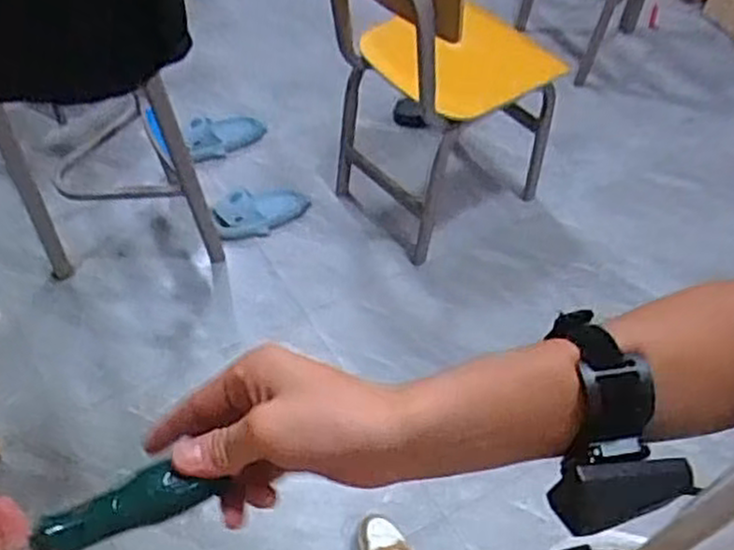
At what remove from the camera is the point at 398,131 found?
2104 mm

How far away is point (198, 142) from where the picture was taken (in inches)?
78.66

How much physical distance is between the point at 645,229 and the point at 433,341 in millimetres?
649

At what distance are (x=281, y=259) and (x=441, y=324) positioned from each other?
422 millimetres

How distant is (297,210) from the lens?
1.921 meters

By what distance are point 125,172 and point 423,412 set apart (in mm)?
1799

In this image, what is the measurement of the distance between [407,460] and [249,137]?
1.801 meters

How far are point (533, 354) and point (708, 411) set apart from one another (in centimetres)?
10.2

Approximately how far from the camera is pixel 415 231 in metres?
1.874

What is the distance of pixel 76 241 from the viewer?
6.161ft

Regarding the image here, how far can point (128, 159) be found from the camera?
1.972m

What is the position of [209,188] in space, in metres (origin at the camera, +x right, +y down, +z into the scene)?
(-0.395, -0.201, 1.910)

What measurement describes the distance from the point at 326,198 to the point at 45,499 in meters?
1.029

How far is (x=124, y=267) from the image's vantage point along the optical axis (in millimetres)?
1781

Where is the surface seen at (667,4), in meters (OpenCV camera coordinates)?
(0.870, -0.763, 2.367)

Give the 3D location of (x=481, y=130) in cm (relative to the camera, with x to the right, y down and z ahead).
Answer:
(29.0, -35.2, 201.2)

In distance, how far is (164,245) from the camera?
1.824 metres

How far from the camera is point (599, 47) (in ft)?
7.491
